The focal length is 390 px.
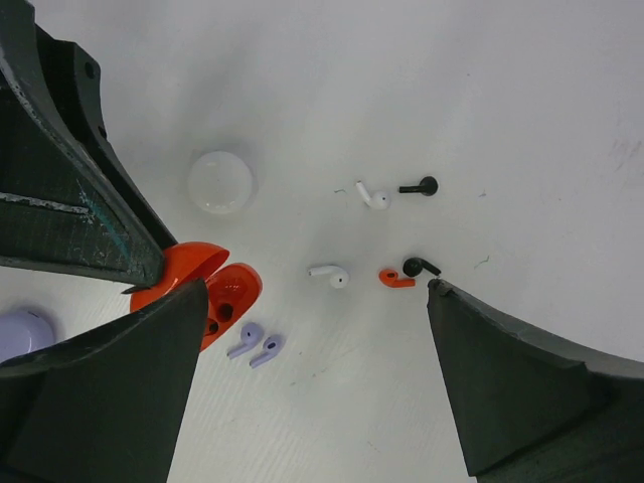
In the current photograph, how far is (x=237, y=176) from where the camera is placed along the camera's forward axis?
30.6 centimetres

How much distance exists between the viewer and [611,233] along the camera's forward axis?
346mm

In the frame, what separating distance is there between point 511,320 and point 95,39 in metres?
0.370

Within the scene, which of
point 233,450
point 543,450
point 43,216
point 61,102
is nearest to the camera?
point 543,450

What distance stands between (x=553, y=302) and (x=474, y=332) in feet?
0.927

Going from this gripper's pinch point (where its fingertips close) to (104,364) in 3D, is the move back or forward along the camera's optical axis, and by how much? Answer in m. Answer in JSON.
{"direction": "back", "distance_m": 0.071}

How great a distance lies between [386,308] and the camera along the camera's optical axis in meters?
0.325

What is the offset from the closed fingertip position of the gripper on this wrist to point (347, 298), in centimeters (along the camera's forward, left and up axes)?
(17.3, -2.3, -2.9)

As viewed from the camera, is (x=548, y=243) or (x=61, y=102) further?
(x=548, y=243)

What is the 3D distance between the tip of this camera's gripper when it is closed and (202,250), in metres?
0.046

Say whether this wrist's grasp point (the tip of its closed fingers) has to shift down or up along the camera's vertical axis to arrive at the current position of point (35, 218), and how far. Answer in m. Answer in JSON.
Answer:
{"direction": "up", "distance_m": 0.026}

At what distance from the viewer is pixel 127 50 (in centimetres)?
32.0

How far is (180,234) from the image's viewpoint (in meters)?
0.315

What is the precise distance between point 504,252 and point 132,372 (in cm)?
31.9

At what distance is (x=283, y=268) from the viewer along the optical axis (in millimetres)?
320

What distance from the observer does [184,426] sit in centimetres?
30.6

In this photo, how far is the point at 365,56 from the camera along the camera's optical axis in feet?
1.104

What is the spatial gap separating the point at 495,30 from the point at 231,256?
0.306 m

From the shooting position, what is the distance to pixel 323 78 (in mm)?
332

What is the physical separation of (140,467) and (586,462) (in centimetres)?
9.5

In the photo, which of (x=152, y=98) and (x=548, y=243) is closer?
(x=152, y=98)

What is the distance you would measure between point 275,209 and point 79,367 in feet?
0.839

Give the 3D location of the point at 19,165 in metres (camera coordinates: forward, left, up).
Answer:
(0.141, 0.110, 0.028)

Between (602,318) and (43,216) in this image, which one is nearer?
(43,216)

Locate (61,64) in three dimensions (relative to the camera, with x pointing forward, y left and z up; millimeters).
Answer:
(171, 114, 78)

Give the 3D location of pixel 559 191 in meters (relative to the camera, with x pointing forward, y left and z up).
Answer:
(0.344, -0.210, 0.045)

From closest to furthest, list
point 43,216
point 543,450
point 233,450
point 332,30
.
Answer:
point 543,450
point 43,216
point 233,450
point 332,30
